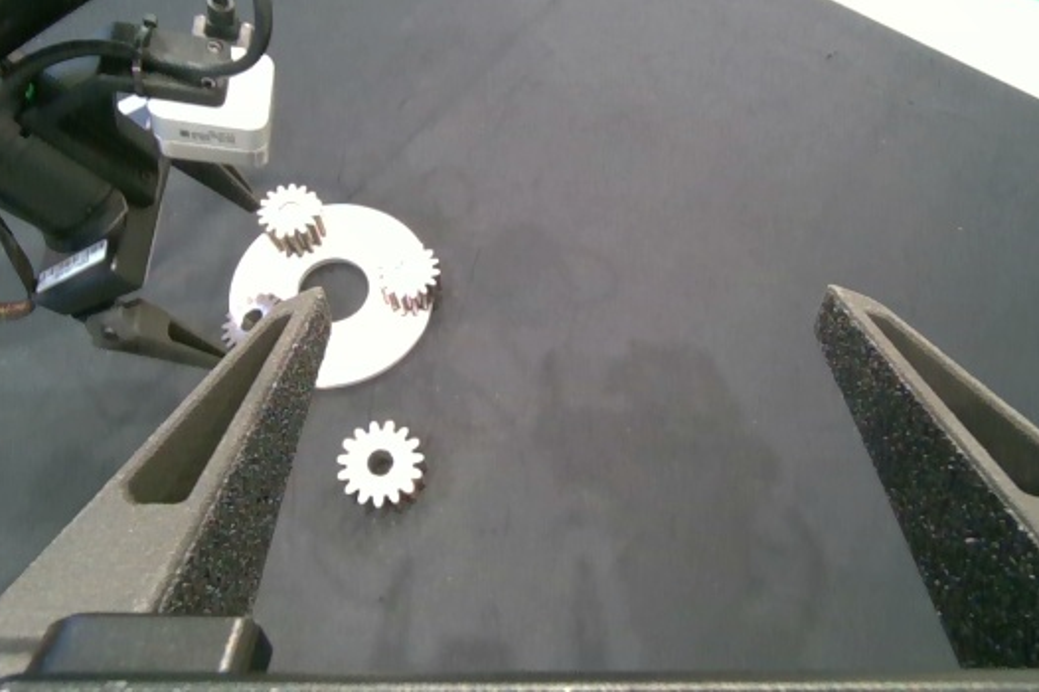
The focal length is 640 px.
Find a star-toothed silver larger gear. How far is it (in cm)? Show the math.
Position in the image: (293, 224)
Edge pixels: (286, 187), (296, 254)
Size in the image = sqrt((296 - 286)^2 + (254 - 187)^2) = 68 px
Actual size: about 4.5 cm
Distance = focal length * actual size / size in the image = 640 * 4.5 / 68 = 42.4 cm
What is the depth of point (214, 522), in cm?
7.6
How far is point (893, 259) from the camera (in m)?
0.486
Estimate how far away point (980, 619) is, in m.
0.079
